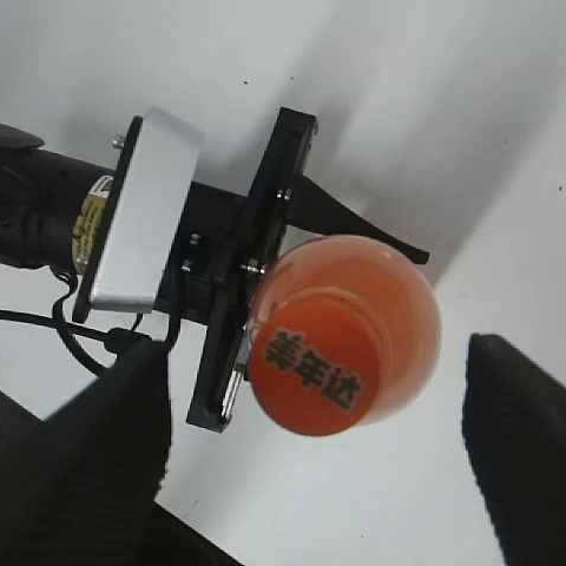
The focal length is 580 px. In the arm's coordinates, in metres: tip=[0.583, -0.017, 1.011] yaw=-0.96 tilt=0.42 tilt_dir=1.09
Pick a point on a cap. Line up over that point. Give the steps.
Cap: pixel (316, 367)
Spot straight below the gripper: (319, 382)
Offset right in the image ≈ 0.000 m
Offset up in the image ≈ 0.004 m
Image right, in the arm's axes = (cos(yaw), sin(yaw)) = (cos(-0.96), sin(-0.96)) = (0.574, -0.819)
Image up, in the arm's axes = (-sin(yaw), cos(yaw)) = (0.819, 0.574)
Move = offset right × image right + offset up × image up = 0.000 × (0.574, -0.819) + 0.004 × (0.819, 0.574) = (0.003, 0.002) m
Target = tip + move = (0.583, -0.017) + (0.003, 0.002) = (0.586, -0.015) m
Length of the move = √(0.003² + 0.002²) = 0.004 m
Lined up before moving (within 0.02 m)? 0.004 < 0.02, so yes
